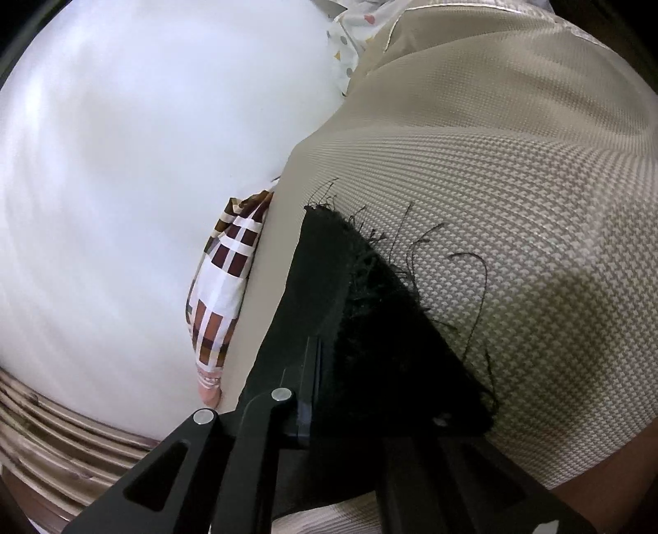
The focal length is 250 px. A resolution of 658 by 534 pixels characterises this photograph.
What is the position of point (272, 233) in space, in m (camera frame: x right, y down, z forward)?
(-0.100, -0.082, 0.443)

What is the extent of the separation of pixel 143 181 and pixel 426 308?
0.797 meters

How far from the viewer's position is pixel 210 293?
0.604 m

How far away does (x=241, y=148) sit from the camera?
1.978 ft

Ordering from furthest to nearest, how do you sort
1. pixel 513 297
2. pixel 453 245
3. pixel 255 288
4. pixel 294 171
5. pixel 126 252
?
pixel 126 252, pixel 255 288, pixel 294 171, pixel 453 245, pixel 513 297

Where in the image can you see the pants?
(370,304)

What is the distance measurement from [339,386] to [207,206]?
0.714 m

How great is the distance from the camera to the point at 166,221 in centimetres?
63.5

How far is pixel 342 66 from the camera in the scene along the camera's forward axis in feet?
1.673

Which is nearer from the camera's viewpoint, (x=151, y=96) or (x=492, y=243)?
(x=492, y=243)

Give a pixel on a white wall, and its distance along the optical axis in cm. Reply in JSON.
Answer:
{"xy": [123, 164], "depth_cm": 50.9}

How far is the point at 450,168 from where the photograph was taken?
0.098 metres

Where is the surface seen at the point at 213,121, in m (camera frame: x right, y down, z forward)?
(-0.312, -0.428, 0.541)

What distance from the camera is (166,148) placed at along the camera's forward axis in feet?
1.753

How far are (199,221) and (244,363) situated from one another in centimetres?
46.6

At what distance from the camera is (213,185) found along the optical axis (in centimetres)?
63.0

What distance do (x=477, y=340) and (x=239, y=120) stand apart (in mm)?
727

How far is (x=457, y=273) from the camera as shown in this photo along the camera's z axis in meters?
0.086

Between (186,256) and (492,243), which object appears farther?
(186,256)
